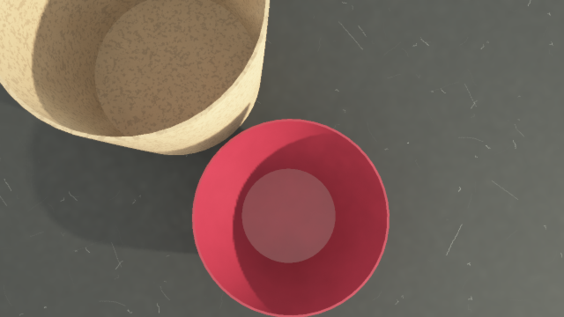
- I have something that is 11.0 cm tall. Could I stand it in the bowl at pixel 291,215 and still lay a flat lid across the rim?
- No
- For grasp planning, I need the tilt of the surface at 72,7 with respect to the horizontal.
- 86°
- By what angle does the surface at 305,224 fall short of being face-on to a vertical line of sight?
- 0°
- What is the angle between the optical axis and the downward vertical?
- 7°
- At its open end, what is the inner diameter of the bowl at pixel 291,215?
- 13.2 cm
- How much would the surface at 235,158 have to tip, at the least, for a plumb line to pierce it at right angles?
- 65°
